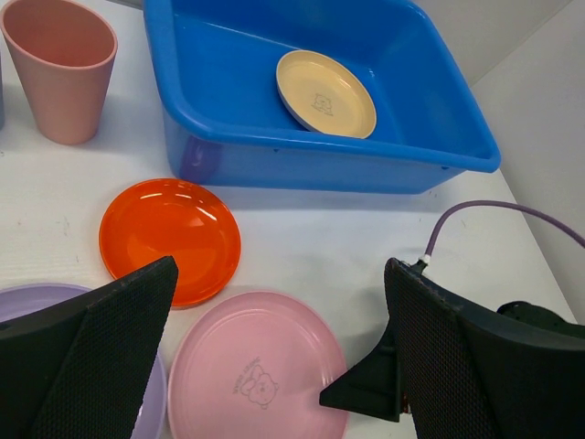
Camera distance of the lavender plate at 25,299? A rough figure will do. Say it as you would aloud.
Thirty-two centimetres.
Does the orange plate at 163,217 sit on the left-hand side of the gripper in this picture?
Yes.
The lavender plate at 25,299 is on the left or the right of the end effector?
Left.
How far forward, along the gripper's axis, is the orange plate at 163,217 from the tips of the jaws? A rough figure will do. Say it as you would aloud.
Eighteen centimetres.
